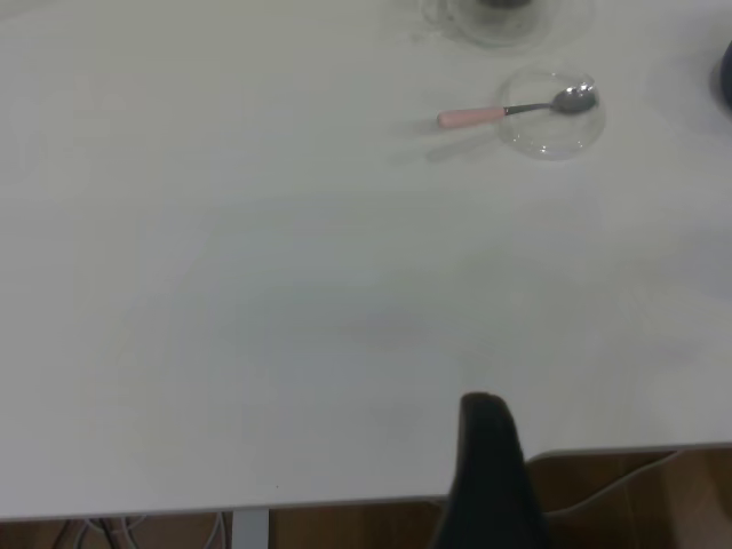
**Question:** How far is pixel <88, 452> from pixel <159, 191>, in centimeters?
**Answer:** 20.2 cm.

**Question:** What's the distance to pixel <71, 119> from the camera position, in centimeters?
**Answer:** 57.9 cm.

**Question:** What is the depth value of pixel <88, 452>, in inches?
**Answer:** 18.2 in.

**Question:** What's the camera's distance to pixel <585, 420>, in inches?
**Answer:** 18.5 in.

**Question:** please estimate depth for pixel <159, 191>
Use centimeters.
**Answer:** 54.8 cm.

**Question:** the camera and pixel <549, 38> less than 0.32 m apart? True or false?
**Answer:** False.

